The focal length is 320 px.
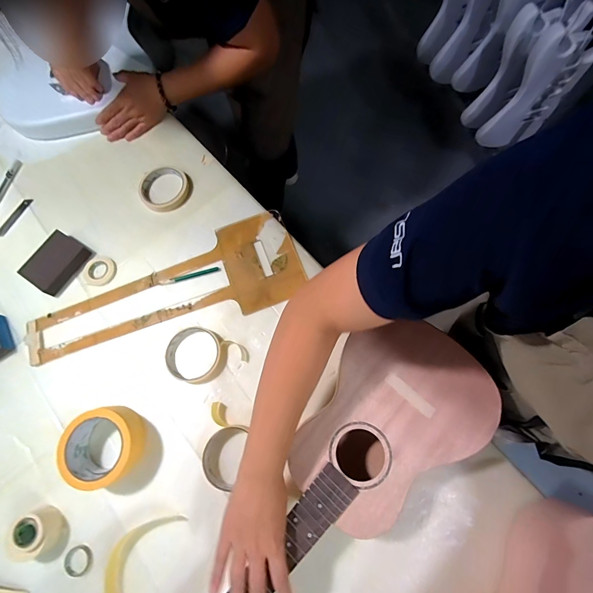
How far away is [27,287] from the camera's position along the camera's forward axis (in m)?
0.559

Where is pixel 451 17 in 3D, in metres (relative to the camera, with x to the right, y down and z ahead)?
(0.536, -0.966, 1.128)

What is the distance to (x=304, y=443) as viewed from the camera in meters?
0.407

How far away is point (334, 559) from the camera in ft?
1.388

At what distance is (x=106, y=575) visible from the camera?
16.53 inches

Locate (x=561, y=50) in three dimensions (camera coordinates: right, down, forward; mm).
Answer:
(691, -641, 851)

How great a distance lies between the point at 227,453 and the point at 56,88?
74.6cm

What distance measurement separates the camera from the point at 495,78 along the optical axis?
1.056 m

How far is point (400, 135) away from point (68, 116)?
121.2 centimetres

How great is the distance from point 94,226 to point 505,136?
1297 mm

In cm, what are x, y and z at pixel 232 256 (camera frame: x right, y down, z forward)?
(-11.1, -6.9, 55.9)

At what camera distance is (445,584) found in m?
0.407

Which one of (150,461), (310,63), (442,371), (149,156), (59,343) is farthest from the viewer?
(310,63)

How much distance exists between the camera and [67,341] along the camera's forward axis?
1.733 feet

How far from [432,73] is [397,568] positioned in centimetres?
154.3

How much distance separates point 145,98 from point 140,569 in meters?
0.771

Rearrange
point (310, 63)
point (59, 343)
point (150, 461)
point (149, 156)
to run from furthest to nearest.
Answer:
point (310, 63) → point (149, 156) → point (59, 343) → point (150, 461)

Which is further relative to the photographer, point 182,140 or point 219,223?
point 182,140

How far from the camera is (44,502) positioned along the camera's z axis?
0.455 m

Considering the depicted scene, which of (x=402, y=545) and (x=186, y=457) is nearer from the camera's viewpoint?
(x=402, y=545)

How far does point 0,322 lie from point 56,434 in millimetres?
218

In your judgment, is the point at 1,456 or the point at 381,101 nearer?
the point at 1,456

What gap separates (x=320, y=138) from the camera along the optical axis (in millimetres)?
1384
